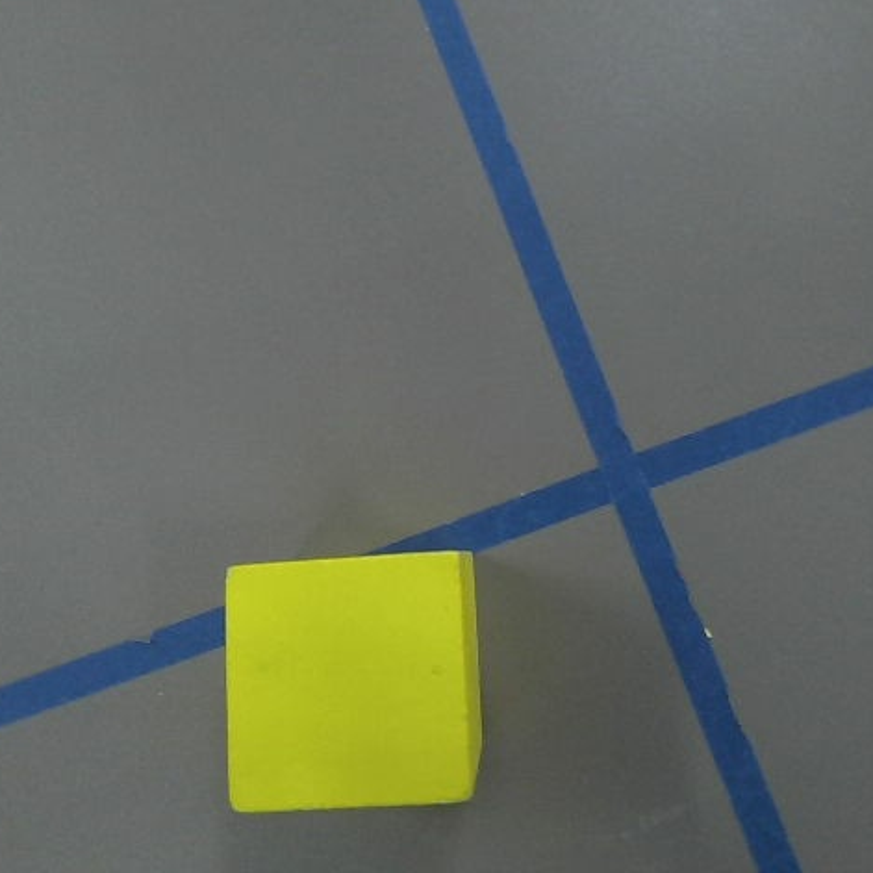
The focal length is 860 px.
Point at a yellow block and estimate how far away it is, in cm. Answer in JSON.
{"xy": [351, 651], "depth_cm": 18.0}
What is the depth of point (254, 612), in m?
0.183
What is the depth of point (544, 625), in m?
0.221
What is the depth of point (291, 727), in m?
0.178
